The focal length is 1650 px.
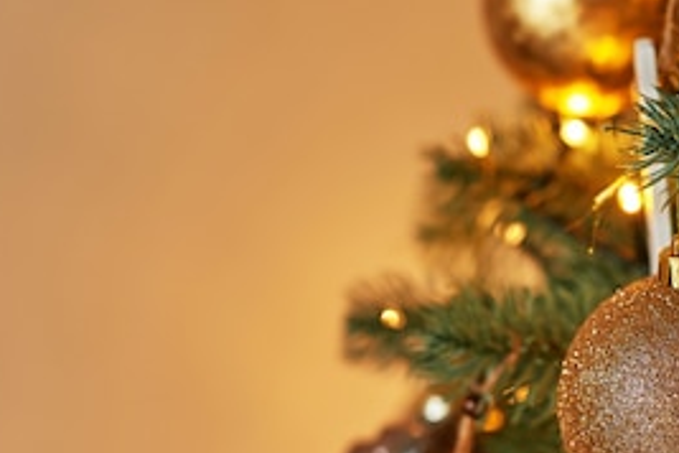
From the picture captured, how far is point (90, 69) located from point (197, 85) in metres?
0.08

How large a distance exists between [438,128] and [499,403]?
0.60m

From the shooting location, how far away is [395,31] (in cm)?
132

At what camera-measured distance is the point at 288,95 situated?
1284mm

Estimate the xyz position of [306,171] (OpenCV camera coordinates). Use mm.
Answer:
(-25, -42, 1294)

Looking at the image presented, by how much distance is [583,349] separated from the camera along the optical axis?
57 centimetres

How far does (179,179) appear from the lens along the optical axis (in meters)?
1.25

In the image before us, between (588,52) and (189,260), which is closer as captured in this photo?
(588,52)

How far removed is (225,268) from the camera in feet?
4.17

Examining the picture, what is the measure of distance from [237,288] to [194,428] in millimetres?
112

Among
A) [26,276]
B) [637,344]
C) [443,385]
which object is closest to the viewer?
[637,344]

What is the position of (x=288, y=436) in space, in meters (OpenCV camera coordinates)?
(-0.04, 0.17, 1.31)

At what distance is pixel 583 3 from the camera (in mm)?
777

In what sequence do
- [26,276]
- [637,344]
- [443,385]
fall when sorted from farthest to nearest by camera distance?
1. [26,276]
2. [443,385]
3. [637,344]

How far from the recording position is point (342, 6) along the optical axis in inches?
51.1

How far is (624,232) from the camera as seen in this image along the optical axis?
31.6 inches

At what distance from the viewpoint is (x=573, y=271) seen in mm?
802

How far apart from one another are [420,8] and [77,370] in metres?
0.39

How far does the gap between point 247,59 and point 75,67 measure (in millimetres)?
133

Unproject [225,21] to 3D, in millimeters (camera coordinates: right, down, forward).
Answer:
(-85, -153, 1261)

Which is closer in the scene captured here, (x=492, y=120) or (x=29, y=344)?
(x=492, y=120)

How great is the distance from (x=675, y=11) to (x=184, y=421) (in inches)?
27.6

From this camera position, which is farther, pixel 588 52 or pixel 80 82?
pixel 80 82
